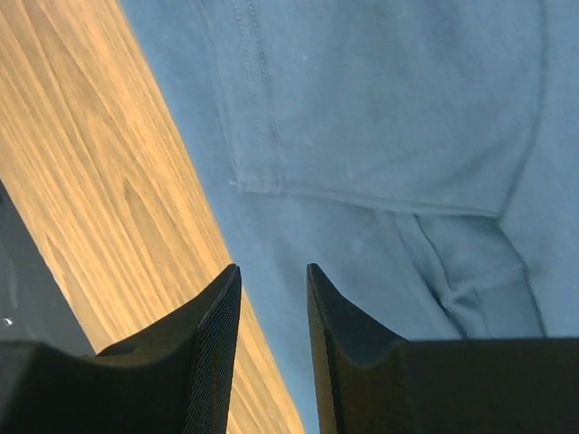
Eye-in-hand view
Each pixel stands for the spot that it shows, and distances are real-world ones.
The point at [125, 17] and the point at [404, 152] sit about 5.9 inches from each other.
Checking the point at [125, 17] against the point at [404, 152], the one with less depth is the point at [404, 152].
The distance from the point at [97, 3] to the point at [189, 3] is 2.2 inches.
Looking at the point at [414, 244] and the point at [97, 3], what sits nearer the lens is the point at [414, 244].
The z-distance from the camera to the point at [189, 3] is 7.1 inches.
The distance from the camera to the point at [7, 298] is 12.6 inches.
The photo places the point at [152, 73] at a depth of 7.9 inches.
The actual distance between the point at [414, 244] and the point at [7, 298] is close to 12.7 inches.
